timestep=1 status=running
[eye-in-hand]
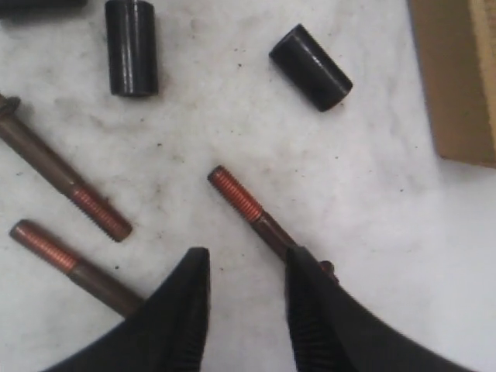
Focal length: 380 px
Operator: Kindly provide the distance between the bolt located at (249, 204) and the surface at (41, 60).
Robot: 3.9 inches.
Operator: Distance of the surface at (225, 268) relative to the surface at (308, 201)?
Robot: 1.9 inches.
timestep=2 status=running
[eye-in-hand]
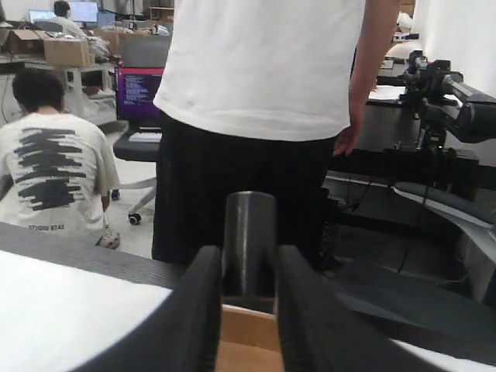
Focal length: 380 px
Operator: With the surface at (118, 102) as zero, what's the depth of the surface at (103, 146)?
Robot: -23.4 inches.
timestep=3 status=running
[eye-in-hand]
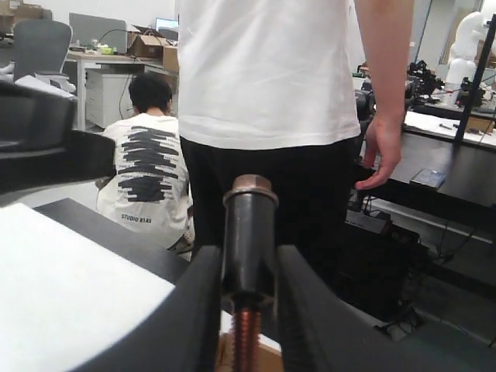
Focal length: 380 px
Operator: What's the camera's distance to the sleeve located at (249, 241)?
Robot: 4.6 inches.
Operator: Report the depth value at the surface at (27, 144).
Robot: 5.9 inches.
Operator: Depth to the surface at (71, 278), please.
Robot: 20.5 inches.
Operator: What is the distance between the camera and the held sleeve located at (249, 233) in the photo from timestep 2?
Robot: 4.6 inches.
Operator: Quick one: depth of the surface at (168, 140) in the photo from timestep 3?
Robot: 62.8 inches.
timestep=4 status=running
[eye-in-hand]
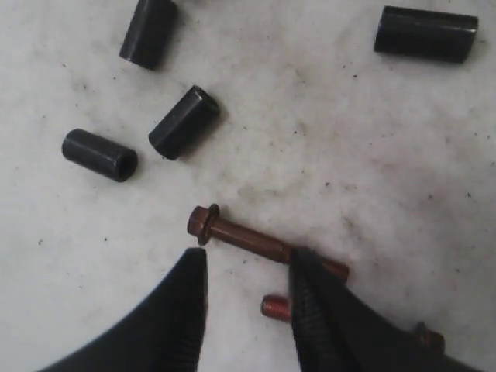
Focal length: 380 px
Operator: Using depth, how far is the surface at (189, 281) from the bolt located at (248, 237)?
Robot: 3.2 inches.
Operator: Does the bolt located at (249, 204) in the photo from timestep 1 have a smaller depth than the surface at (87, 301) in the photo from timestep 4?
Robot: Yes.
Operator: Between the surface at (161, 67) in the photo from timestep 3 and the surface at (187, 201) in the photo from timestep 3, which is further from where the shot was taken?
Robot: The surface at (161, 67) in the photo from timestep 3.
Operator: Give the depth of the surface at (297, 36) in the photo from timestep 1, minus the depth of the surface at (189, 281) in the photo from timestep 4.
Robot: 2.2 inches.
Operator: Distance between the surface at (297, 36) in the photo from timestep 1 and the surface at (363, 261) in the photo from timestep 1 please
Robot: 4.2 inches.
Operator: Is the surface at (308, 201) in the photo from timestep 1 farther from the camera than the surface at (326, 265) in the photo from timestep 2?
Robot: No.
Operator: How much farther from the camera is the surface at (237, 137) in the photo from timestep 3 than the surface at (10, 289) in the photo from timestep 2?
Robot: 5.7 inches.
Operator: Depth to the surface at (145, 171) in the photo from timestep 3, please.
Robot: 60.3 inches.
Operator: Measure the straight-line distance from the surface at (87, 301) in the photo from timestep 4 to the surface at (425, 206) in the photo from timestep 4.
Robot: 7.1 inches.
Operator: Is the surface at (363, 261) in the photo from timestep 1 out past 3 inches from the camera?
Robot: Yes.
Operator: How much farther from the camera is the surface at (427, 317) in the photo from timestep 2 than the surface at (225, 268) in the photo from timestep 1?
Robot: 28.8 inches.
